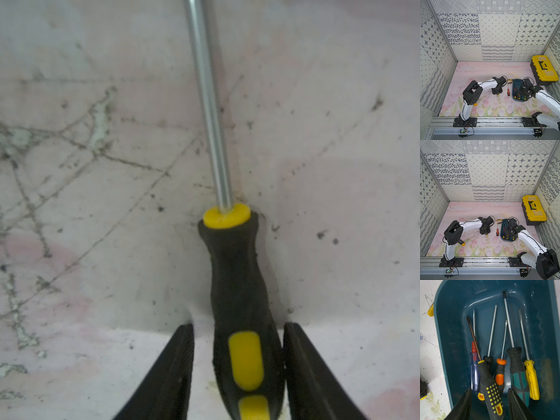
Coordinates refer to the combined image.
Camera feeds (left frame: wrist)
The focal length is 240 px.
The end effector reaches the black-and-yellow screwdriver near x=235, y=276 with its fingertips after moving 0.1 centimeters to the left, 3.6 centimeters up and 0.5 centimeters back.
